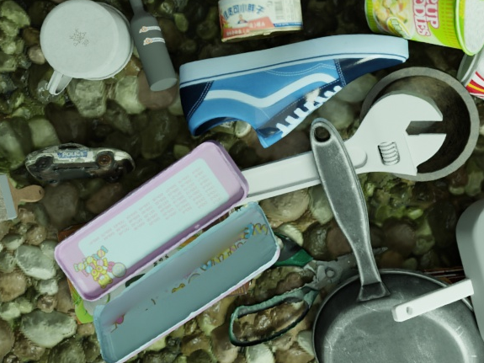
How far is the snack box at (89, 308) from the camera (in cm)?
82.4
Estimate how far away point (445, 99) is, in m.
0.783
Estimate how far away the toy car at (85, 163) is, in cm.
82.4
